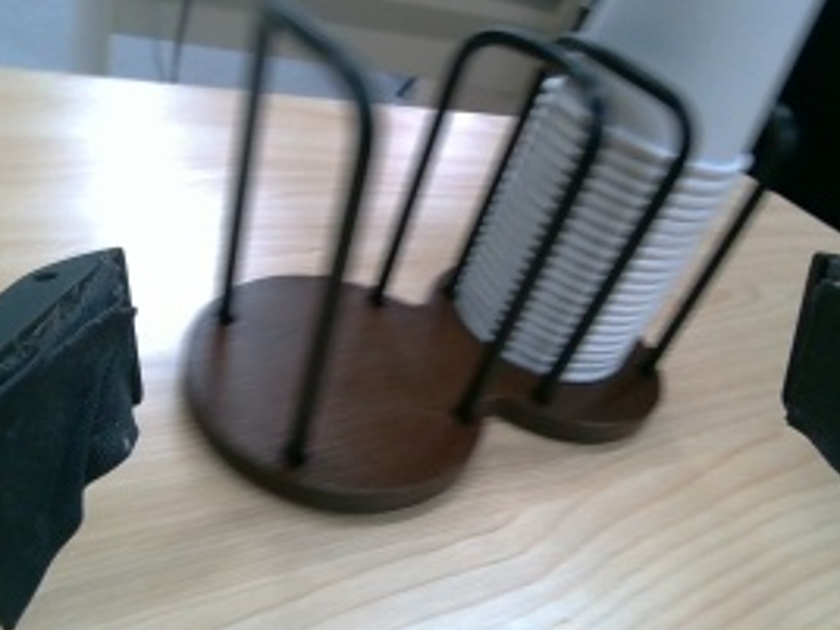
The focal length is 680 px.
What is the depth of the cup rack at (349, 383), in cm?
21.3
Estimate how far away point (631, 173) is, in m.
0.225
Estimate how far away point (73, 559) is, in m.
0.169
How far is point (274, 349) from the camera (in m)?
0.237
